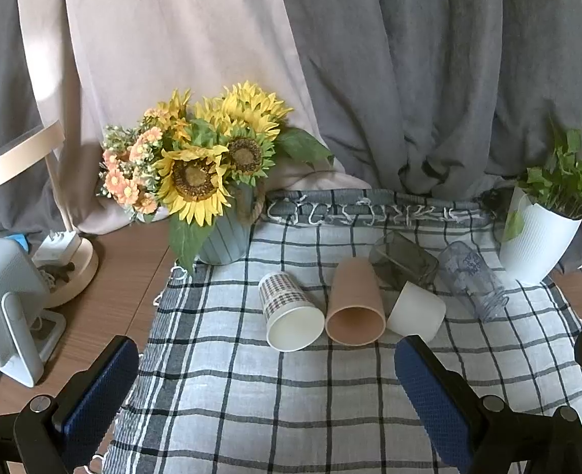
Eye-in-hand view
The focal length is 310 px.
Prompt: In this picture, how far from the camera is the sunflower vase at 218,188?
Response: ~335 millimetres.

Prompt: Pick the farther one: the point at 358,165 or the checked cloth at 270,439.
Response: The point at 358,165.

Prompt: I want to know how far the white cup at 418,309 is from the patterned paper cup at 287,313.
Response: ~161 millimetres.

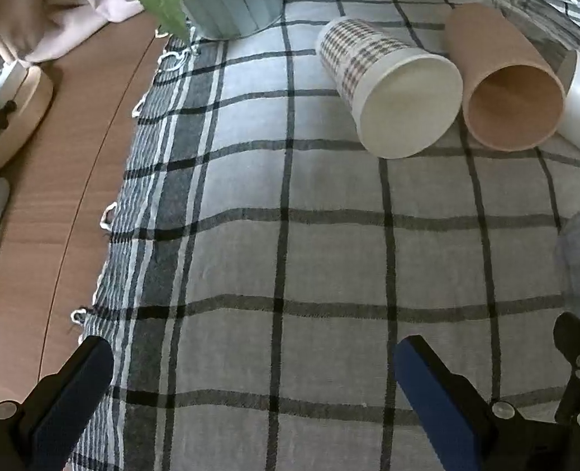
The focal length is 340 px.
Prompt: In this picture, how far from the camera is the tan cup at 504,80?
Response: ~193 millimetres.

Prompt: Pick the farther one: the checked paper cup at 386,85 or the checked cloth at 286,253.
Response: The checked cloth.

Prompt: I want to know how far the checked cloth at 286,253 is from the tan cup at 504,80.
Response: ~199 millimetres.

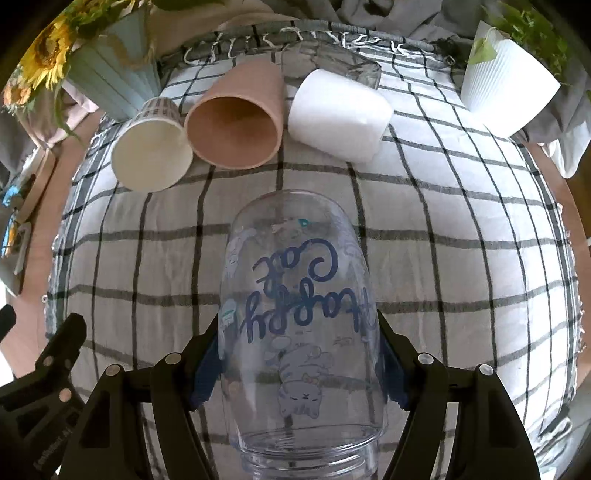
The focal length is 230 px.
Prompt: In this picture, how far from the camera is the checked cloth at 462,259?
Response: ~151 millimetres.

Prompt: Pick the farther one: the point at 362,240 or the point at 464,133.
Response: The point at 464,133.

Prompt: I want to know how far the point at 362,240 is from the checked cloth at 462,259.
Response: ~89 millimetres.

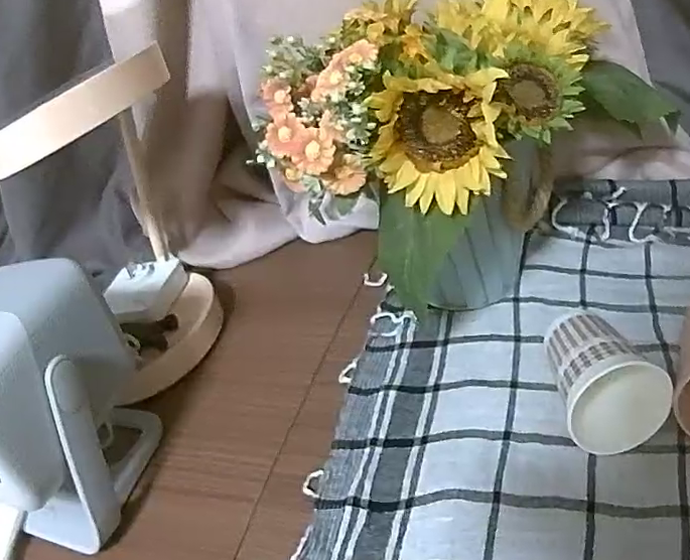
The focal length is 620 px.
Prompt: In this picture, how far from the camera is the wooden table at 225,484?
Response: ~456 millimetres.

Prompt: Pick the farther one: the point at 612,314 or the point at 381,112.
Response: The point at 612,314.

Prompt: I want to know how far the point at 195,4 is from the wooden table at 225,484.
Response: ~499 millimetres.

